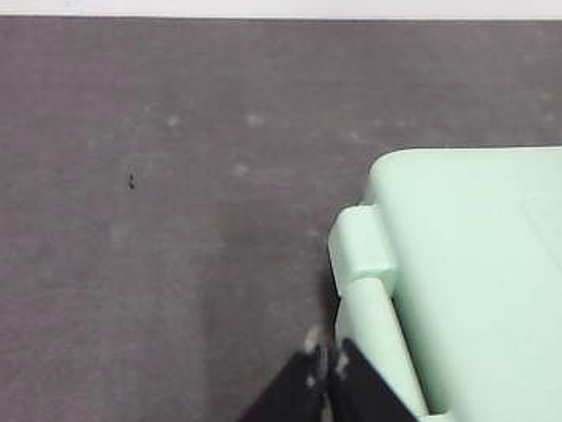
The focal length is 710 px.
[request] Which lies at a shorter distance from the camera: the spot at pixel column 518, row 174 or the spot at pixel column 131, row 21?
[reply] spot at pixel column 518, row 174
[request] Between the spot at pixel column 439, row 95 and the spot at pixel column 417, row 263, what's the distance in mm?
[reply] 332
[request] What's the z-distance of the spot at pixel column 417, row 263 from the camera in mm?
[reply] 318
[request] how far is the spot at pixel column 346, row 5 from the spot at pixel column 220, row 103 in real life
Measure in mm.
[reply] 224
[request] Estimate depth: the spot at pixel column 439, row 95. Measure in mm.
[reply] 616
